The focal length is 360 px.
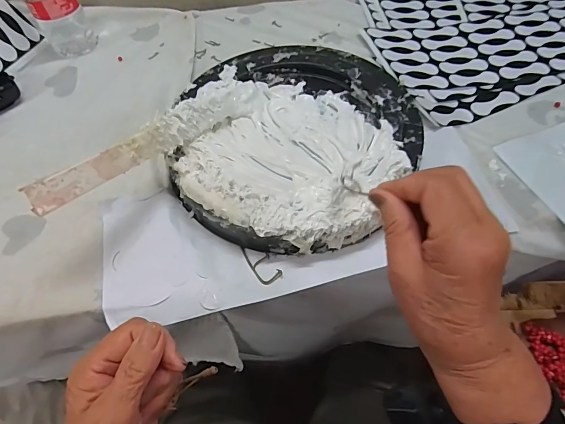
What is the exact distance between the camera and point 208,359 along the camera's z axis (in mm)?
572

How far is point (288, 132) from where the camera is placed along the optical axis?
0.407 m

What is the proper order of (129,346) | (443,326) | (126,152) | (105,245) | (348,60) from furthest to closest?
(348,60), (105,245), (126,152), (129,346), (443,326)

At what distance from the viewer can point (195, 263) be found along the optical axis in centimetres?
34.9

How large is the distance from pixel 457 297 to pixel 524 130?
1.170 ft

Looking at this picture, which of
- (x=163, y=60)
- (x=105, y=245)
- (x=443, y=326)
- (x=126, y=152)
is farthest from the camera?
(x=163, y=60)

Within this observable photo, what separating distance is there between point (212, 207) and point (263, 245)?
2.38 inches

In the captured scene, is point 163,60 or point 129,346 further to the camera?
point 163,60

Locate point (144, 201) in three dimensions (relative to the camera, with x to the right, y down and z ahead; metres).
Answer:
(-0.148, -0.011, 0.388)

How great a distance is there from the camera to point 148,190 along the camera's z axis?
15.36 inches

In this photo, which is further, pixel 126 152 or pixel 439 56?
pixel 439 56

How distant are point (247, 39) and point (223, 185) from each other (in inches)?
12.56

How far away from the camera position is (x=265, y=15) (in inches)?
22.96

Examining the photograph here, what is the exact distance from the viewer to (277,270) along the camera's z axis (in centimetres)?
34.3

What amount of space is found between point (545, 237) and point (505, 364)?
0.784 feet

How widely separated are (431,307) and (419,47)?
0.451 meters

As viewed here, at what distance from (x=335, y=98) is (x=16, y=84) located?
42.4 centimetres

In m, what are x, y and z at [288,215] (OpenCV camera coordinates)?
(0.005, 0.003, 0.330)

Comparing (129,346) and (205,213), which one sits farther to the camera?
(205,213)

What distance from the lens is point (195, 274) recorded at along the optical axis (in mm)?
343

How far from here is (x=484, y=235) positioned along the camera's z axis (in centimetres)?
19.7

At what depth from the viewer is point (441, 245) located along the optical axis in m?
0.203

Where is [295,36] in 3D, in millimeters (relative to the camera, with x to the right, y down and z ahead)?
(20, -273, 554)
